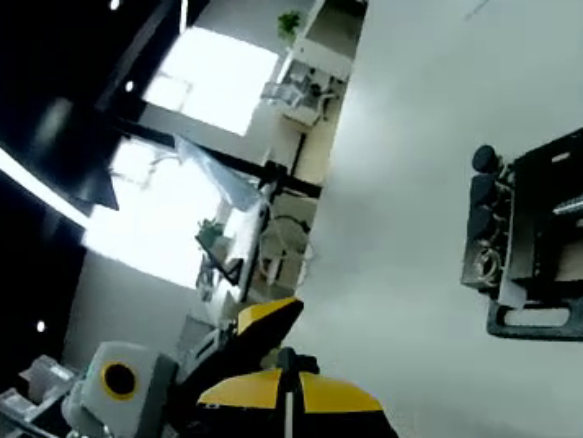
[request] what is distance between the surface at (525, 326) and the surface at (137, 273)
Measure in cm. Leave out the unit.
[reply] 419.9
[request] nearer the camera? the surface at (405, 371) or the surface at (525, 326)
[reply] surface at (525, 326)
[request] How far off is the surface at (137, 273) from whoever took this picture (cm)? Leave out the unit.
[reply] 383.3
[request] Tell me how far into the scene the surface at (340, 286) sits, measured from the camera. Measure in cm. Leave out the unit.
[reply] 50.3
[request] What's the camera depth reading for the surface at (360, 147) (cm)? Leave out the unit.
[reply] 60.9
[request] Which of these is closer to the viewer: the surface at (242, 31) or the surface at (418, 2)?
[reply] surface at (418, 2)
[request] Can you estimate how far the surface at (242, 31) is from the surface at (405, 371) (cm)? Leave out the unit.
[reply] 504.8
